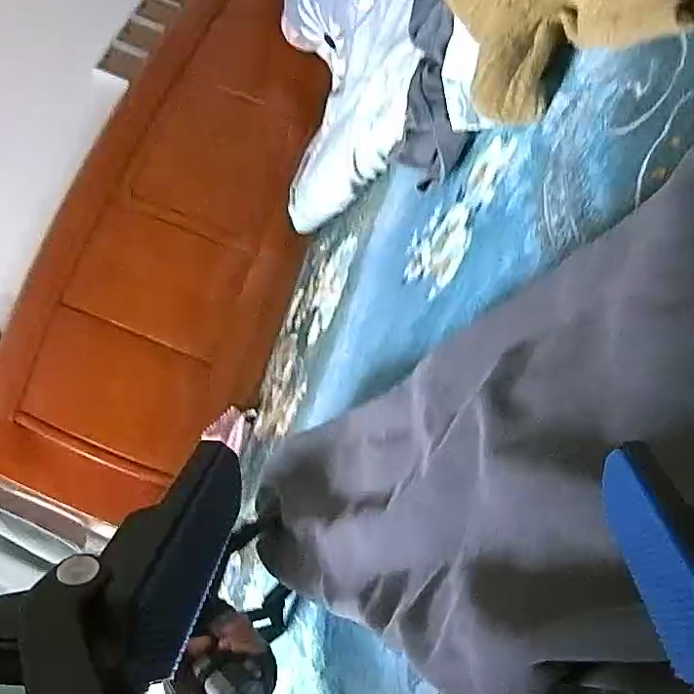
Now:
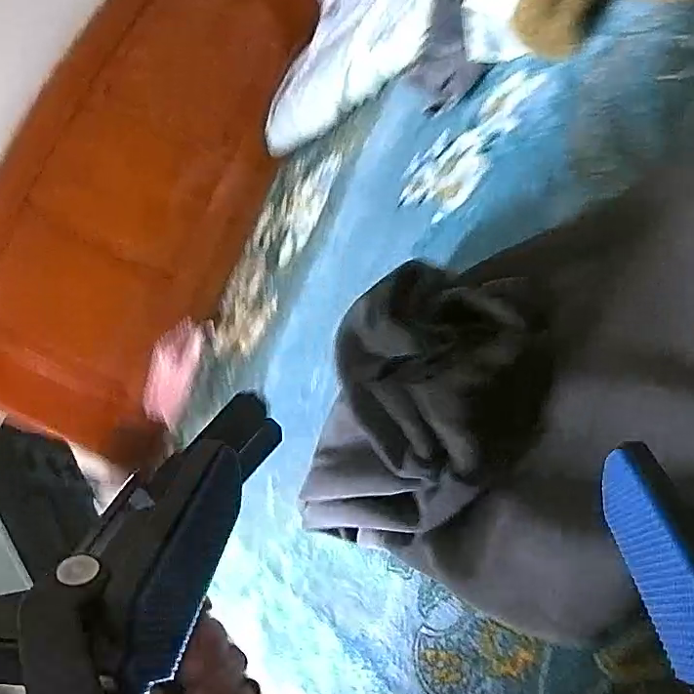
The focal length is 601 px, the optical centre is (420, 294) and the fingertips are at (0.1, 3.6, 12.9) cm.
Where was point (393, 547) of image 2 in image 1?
[378, 625]
